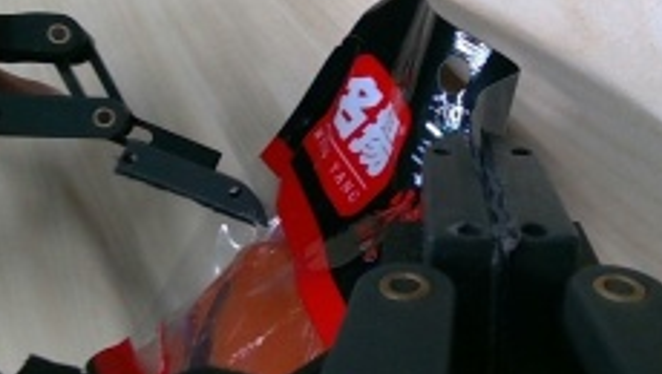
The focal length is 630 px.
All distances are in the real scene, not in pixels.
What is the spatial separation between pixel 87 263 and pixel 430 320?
8.14 inches

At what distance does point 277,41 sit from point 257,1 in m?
0.022

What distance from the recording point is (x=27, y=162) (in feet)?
0.970

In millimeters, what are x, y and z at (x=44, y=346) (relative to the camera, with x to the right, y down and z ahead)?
(-104, 58, 250)

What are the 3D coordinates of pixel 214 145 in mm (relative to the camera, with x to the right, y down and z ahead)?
(-38, -14, 213)

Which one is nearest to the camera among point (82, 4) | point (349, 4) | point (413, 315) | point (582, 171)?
point (413, 315)

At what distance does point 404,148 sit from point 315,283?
3.6 cm

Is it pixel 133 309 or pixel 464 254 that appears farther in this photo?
pixel 133 309

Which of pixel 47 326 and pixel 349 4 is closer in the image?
pixel 349 4

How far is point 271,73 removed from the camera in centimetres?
20.3

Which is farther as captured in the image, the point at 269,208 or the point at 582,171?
the point at 269,208

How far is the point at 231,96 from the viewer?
0.699 ft

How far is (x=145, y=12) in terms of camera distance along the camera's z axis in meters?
0.262

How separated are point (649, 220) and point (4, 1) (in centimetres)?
35.7

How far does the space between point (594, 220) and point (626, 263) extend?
11 mm

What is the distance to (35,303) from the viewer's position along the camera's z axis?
26.2cm

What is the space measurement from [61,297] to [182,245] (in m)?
0.069

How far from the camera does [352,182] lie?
0.492 ft

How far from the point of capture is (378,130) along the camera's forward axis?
151 mm

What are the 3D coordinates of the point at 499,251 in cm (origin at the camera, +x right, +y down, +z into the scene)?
(2.1, 0.8, 7.5)

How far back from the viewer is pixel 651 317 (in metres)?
0.062

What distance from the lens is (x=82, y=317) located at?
0.784 feet

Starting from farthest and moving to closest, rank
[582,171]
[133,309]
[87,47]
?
[133,309]
[87,47]
[582,171]
